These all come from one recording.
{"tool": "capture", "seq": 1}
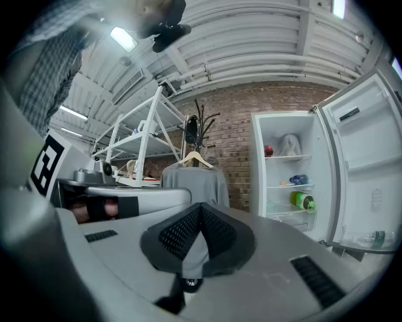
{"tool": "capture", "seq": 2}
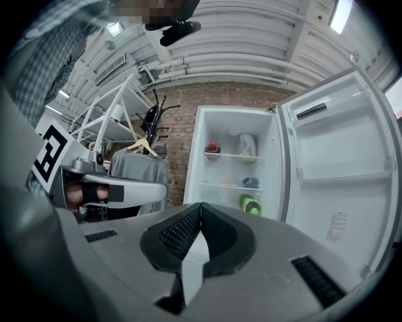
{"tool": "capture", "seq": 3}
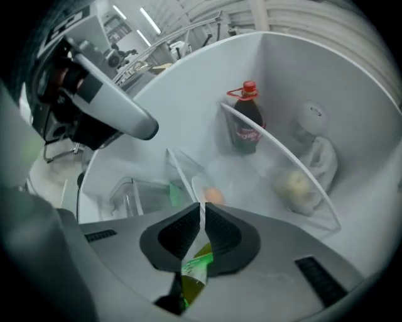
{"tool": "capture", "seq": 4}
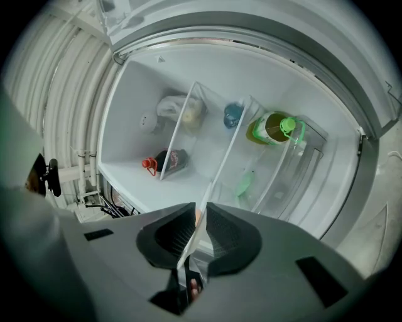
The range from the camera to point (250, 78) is 18.1 cm.
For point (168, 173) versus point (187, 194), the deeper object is point (168, 173).
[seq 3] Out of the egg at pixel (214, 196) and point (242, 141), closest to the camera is the egg at pixel (214, 196).
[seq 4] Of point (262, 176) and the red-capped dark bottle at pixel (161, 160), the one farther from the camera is point (262, 176).
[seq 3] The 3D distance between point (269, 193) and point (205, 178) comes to 30.3 cm.
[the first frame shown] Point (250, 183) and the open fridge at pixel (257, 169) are 46.4 cm apart.
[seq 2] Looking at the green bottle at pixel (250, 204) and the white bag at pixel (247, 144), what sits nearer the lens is the green bottle.
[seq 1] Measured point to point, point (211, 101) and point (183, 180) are 127.1 cm apart.
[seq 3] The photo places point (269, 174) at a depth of 35.7 cm.
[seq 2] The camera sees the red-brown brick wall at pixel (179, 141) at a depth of 112.2 cm.
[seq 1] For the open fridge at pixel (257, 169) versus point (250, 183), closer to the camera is the open fridge at pixel (257, 169).
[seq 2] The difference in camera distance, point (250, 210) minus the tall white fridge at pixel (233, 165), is -36.7 cm.
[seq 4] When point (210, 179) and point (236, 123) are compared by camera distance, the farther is point (210, 179).
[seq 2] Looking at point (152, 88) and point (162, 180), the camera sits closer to point (162, 180).
